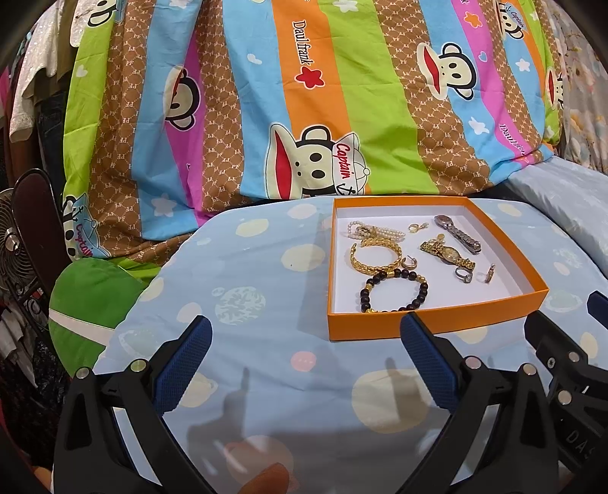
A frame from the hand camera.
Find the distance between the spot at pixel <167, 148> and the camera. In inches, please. Looks like 18.2 in.
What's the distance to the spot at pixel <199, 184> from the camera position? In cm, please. Close to 50.6 cm.
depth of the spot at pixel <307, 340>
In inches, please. 6.9 in.
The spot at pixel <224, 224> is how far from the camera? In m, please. It's 0.376 m away.
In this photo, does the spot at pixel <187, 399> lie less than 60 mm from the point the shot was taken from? No.
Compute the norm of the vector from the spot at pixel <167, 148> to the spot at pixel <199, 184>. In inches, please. About 5.1 in, straight-line.
